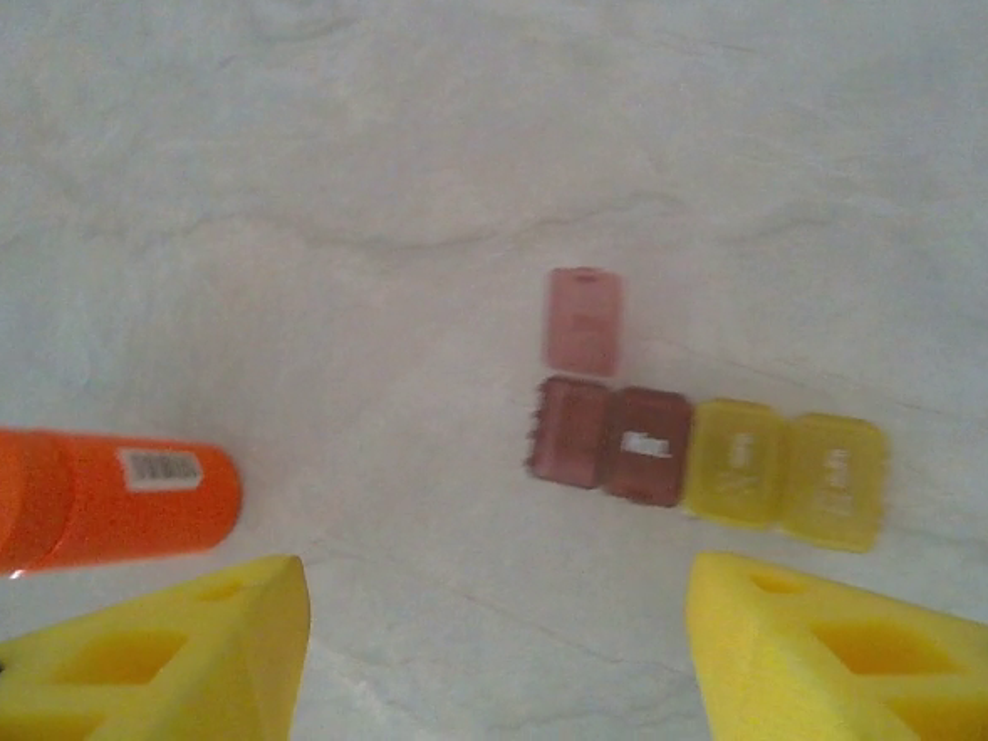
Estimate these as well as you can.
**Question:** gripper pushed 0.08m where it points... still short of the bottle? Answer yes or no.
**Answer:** yes

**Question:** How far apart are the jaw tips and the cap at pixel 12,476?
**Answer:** 0.199m

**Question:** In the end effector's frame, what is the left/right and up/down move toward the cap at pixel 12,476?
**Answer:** left 0.157m; down 0.063m

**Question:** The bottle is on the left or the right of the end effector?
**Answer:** left

